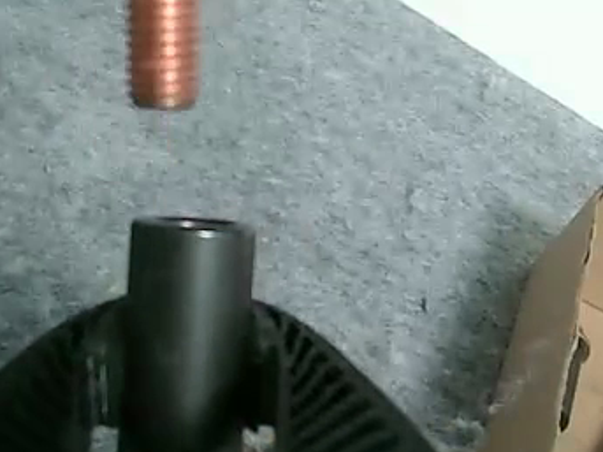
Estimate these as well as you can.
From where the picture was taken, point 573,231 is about 0.307 meters away.
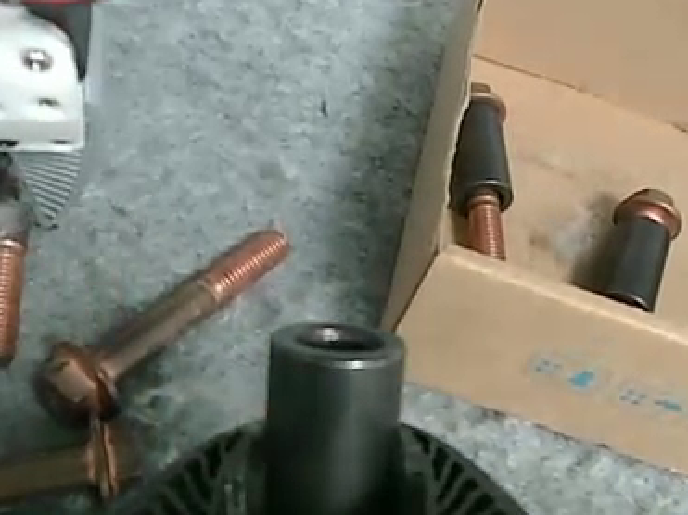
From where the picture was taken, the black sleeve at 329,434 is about 0.111 meters away.
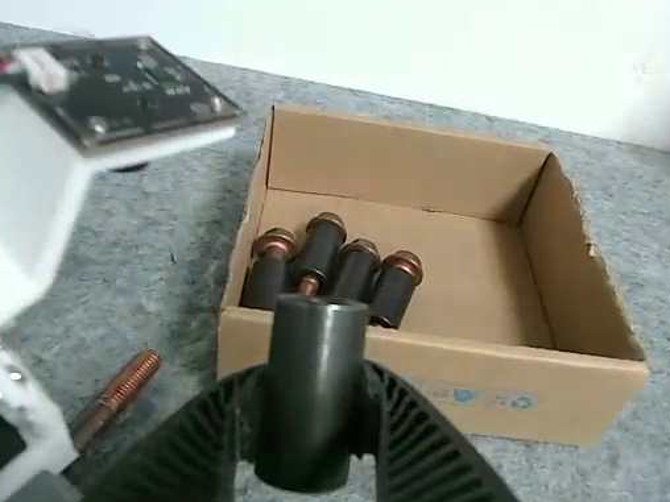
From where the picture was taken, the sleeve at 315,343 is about 0.113 meters away.
